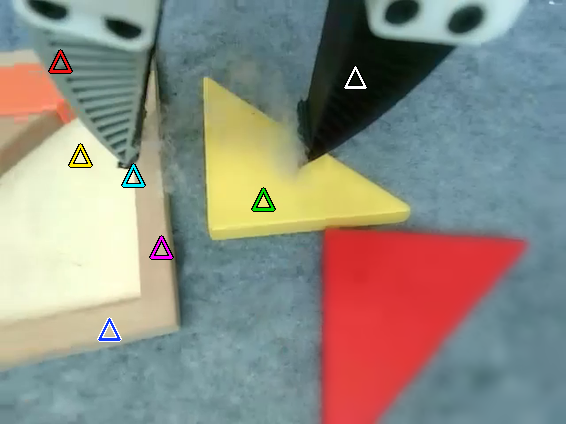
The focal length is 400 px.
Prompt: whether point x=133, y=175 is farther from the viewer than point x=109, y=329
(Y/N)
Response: Y

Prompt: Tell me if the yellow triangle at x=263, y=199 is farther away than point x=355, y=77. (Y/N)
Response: Y

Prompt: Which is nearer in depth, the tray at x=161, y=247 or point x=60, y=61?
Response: Point x=60, y=61

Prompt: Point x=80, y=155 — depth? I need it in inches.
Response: Approx. 5.6in

